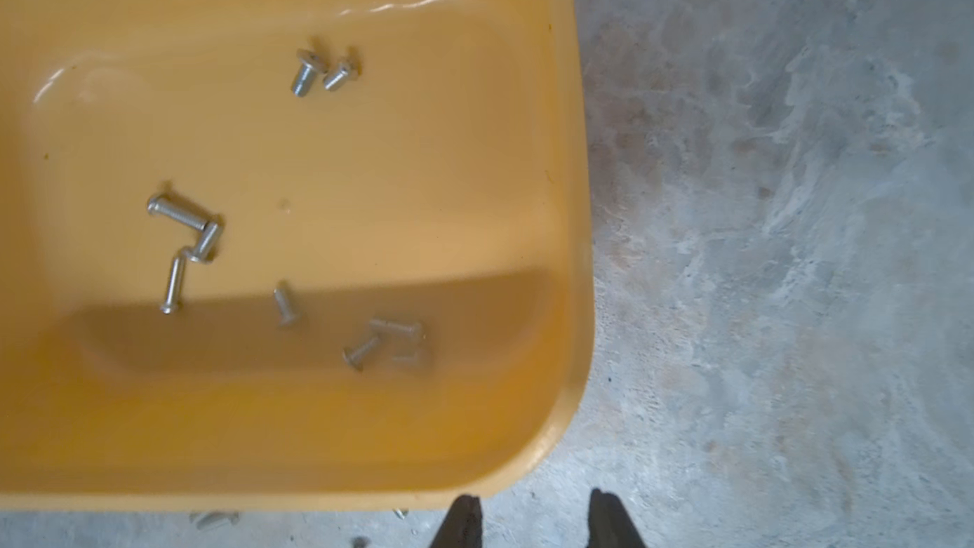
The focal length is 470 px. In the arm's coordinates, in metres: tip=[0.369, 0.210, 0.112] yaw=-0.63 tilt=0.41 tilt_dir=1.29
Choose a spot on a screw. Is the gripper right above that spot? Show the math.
Screw: pixel (313, 67)
Where the gripper would land: (553, 440)
Error right in the picture ~ -0.101 m
Error up in the picture ~ 0.107 m
Picture right, in the arm's axes = (cos(yaw), sin(yaw)) = (cos(-0.63), sin(-0.63)) = (0.808, -0.589)
Picture up, in the arm's axes = (-sin(yaw), cos(yaw)) = (0.589, 0.808)
Move = error right * picture right + error up * picture up = -0.101 * (0.808, -0.589) + 0.107 * (0.589, 0.808) = (-0.019, 0.146) m
Goal = tip + move = (0.369, 0.210) + (-0.019, 0.146) = (0.350, 0.356) m
Length of the move = sqrt((-0.019)**2 + 0.146**2) = 0.147 m
Lined up (within 0.02 m)? 0.147 >= 0.02, so no
